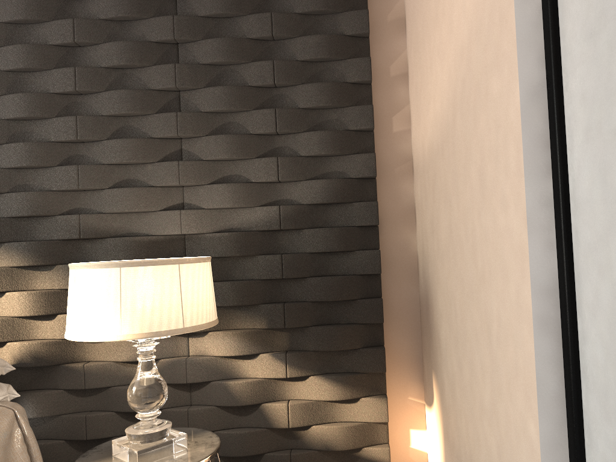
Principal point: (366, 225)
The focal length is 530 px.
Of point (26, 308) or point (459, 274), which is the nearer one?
point (459, 274)

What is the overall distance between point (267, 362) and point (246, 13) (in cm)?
143

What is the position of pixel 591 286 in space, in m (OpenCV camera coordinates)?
(0.30, 0.08, 0.69)

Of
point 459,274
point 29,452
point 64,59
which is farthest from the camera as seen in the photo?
point 64,59

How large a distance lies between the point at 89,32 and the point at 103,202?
0.70 m

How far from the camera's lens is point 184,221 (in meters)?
2.13

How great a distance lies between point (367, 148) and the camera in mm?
2209

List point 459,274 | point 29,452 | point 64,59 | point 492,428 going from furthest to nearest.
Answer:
point 64,59, point 29,452, point 459,274, point 492,428

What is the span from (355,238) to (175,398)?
0.97 m

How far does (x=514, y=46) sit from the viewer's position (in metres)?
0.80

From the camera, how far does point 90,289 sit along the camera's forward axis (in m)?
1.54

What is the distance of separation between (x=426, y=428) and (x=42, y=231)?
1.77m

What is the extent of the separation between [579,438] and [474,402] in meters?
0.48

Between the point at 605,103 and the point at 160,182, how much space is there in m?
1.89

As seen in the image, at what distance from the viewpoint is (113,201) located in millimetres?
2134

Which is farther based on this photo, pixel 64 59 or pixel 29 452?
pixel 64 59

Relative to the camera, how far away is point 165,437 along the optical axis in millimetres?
1715

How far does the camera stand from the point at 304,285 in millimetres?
2164

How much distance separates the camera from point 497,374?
99 centimetres

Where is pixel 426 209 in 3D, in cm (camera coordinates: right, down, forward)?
(21, -6, 187)

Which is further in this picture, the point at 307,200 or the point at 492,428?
the point at 307,200

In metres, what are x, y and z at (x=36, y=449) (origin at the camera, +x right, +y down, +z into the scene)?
(-1.24, 0.84, 1.98)

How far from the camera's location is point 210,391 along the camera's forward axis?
2.14 m
